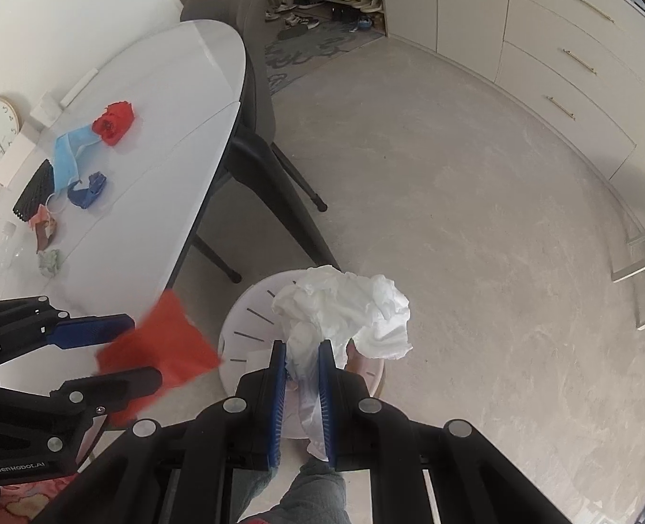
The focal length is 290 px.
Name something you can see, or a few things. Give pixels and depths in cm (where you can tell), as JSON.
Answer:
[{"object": "white oval table", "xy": [188, 121], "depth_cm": 30.4}, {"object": "dark chair", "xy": [225, 6]}, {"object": "pale grey marbled floor", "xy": [467, 211], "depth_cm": 99.3}]

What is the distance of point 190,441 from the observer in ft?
0.186

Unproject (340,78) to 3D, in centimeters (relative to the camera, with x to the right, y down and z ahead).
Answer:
(11.7, -100.5, 138.2)

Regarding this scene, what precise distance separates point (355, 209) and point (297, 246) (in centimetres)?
25.0

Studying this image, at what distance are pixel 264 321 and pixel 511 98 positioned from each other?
1626mm

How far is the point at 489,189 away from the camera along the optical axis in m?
1.011

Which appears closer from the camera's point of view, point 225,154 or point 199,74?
point 225,154

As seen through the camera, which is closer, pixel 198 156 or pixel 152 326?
pixel 152 326

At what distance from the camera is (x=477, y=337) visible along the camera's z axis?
0.833 meters

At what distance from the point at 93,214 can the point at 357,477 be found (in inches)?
37.59

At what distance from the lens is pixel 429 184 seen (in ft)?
3.473

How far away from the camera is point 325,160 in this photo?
1.172 meters

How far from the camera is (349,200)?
1.082 m

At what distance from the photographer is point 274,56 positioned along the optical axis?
1.589 meters

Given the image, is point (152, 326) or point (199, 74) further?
point (199, 74)

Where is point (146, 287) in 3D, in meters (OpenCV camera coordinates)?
(-0.156, 0.021, 0.227)

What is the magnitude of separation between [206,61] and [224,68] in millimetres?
66

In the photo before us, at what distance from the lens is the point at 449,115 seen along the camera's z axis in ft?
3.861
